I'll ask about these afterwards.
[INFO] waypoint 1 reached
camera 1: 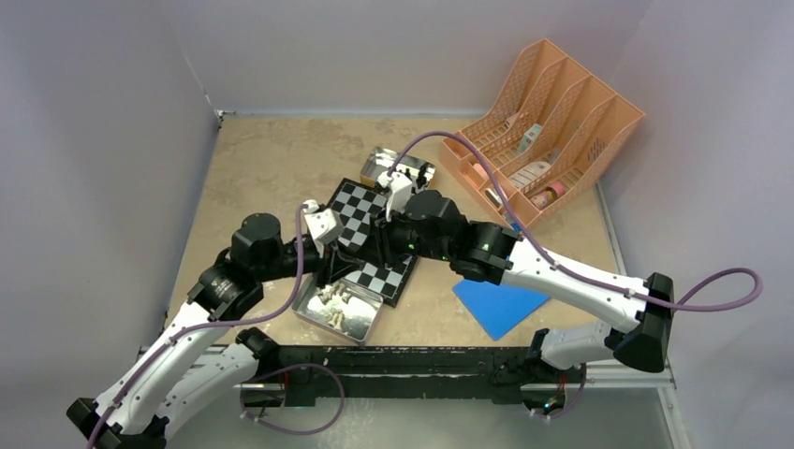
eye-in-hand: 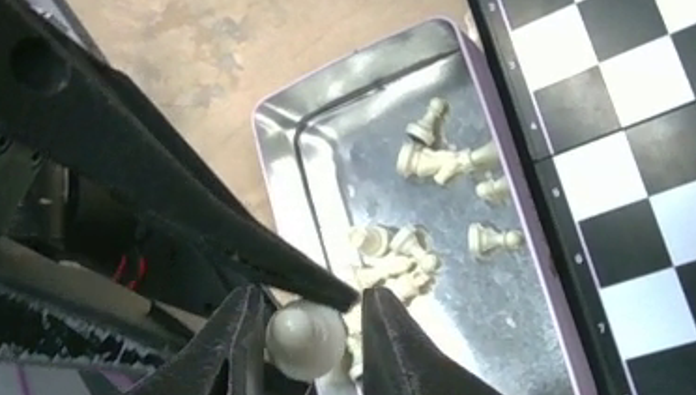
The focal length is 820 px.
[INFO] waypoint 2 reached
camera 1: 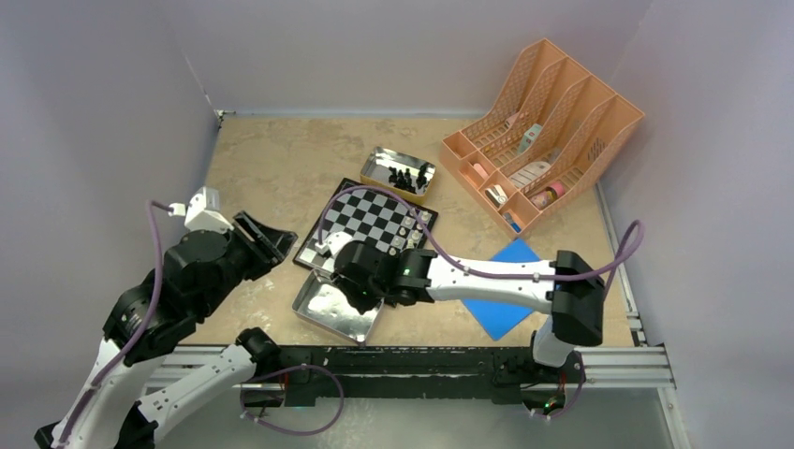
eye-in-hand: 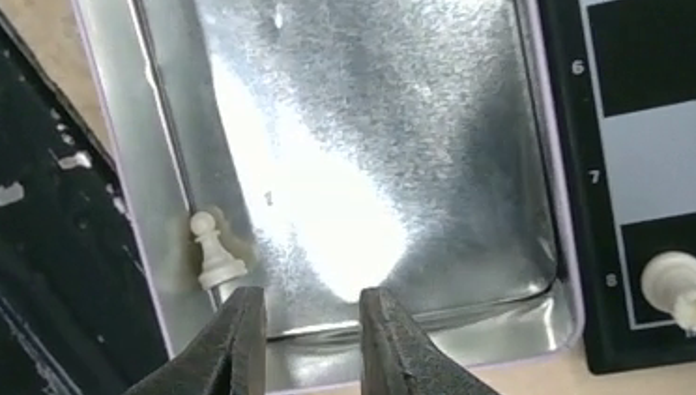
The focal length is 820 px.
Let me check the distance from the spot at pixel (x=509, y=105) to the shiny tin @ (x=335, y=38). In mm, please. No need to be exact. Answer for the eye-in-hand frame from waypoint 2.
The straight-line distance between the spot at pixel (x=509, y=105) and the shiny tin @ (x=335, y=38) is 56 mm.

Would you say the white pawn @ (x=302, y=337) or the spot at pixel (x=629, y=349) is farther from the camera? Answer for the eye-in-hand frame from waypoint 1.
Between the spot at pixel (x=629, y=349) and the white pawn @ (x=302, y=337), the one that lies farther from the camera is the spot at pixel (x=629, y=349).

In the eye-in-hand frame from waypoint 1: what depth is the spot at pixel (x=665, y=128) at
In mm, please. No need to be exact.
The depth of the spot at pixel (x=665, y=128) is 354 mm.

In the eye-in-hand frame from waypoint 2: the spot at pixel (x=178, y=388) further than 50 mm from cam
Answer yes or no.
Yes.

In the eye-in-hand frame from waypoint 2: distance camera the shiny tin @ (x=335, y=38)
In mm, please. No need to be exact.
Relative to the camera, the shiny tin @ (x=335, y=38) sits at a depth of 249 mm.

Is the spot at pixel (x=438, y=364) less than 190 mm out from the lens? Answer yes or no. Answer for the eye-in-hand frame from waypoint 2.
Yes.

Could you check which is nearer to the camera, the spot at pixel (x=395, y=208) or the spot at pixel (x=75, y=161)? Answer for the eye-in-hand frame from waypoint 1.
Comparing how far the spot at pixel (x=395, y=208) and the spot at pixel (x=75, y=161) are from the camera, the nearer is the spot at pixel (x=75, y=161).

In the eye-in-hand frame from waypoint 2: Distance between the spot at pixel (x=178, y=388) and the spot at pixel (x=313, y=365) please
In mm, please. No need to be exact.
The spot at pixel (x=313, y=365) lies at a distance from the spot at pixel (x=178, y=388) of about 179 mm.

